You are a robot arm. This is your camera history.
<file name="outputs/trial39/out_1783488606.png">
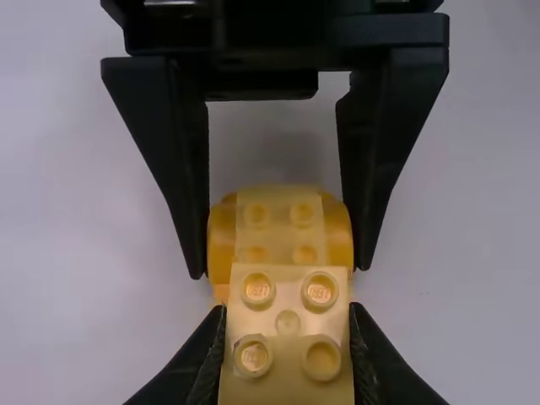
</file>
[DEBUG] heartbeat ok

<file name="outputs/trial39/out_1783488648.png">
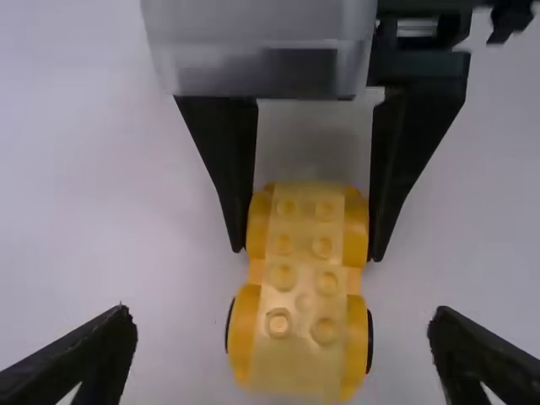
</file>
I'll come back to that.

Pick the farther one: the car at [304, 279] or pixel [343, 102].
Pixel [343, 102]

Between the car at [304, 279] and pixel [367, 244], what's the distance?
35 mm

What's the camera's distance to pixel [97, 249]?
186 mm

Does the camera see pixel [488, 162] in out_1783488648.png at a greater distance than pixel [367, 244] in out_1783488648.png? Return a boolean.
True

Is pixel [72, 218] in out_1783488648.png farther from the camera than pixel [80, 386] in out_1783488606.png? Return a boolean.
True

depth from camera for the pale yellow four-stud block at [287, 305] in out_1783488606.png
88 mm

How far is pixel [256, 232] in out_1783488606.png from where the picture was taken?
116 mm

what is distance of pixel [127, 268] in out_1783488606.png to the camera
151 mm

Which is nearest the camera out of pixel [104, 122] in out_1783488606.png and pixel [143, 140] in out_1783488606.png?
Pixel [143, 140] in out_1783488606.png

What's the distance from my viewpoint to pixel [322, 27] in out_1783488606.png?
91 mm

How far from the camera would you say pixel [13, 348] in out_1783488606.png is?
135 mm

